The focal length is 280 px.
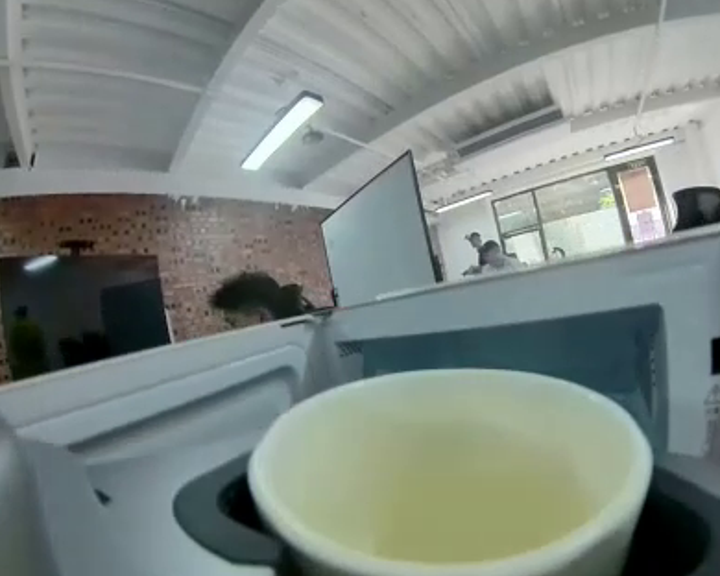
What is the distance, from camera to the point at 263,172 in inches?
144.03

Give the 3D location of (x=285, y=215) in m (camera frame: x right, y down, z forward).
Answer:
(-1.021, -0.963, 3.823)

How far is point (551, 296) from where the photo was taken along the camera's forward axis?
5.31 inches

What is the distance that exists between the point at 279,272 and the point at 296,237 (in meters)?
0.56

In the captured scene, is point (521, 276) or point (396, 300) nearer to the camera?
point (521, 276)

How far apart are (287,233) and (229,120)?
154.9 cm

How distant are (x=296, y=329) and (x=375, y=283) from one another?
1.54 metres

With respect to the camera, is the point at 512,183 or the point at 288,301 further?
the point at 512,183

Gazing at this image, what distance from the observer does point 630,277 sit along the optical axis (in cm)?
10.0

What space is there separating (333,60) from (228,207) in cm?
202.6

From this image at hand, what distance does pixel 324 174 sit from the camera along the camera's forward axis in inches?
145.79

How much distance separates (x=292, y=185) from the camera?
3924 millimetres

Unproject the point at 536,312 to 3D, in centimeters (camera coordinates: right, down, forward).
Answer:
(10.4, 1.5, 14.3)

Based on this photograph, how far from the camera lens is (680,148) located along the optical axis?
2.32 meters

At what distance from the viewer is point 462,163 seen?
3600mm

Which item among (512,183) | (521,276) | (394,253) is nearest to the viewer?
(521,276)

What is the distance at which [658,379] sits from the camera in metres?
0.10

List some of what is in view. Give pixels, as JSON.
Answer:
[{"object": "cup", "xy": [449, 512]}]
